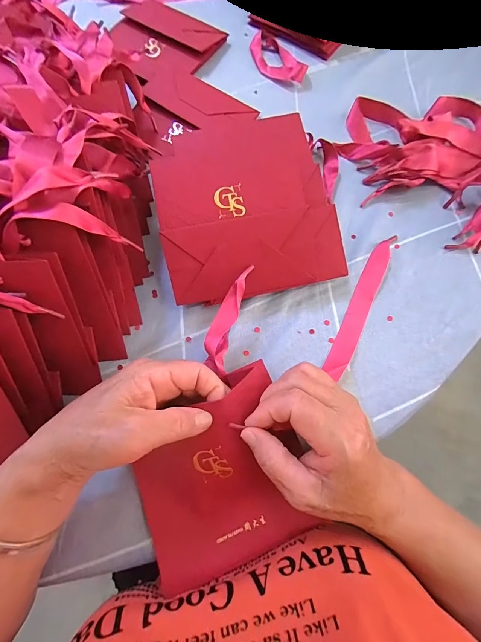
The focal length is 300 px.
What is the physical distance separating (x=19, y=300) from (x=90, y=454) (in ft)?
0.375

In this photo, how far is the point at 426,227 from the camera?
0.335m

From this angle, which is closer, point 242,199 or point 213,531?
point 213,531

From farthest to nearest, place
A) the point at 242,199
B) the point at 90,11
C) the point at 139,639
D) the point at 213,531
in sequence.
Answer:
1. the point at 90,11
2. the point at 242,199
3. the point at 213,531
4. the point at 139,639

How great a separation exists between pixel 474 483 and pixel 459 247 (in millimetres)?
1103

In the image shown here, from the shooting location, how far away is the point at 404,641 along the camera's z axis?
0.158 meters

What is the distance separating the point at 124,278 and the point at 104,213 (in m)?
0.061

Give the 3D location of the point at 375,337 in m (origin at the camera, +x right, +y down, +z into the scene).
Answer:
(0.134, 0.017, 0.296)

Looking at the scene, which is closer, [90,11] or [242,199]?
[242,199]

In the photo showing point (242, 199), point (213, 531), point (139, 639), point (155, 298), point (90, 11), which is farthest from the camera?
point (90, 11)

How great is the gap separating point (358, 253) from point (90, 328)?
11.03 inches

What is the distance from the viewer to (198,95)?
39.4cm

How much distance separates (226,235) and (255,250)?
1.20 inches

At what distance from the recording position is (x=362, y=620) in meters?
0.168

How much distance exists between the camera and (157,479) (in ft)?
0.812

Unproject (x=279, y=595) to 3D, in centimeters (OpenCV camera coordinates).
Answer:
(2.5, 17.6, 19.0)

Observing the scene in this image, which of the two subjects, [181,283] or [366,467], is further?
[181,283]

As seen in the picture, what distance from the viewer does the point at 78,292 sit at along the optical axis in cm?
24.0

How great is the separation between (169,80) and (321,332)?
39.2 cm

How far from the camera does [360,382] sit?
0.927ft

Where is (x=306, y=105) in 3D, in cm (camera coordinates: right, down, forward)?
(9.0, -29.2, 40.1)

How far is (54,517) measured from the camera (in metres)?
0.199

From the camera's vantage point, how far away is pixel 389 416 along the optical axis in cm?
27.4
